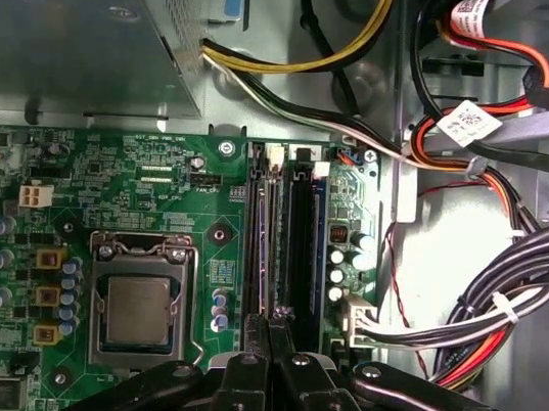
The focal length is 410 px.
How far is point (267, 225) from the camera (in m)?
0.199
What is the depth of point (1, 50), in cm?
10.3
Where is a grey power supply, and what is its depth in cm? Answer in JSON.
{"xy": [40, 25], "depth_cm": 8.3}
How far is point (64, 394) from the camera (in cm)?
19.9
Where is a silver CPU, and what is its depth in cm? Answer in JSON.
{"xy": [139, 311], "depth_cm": 19.5}
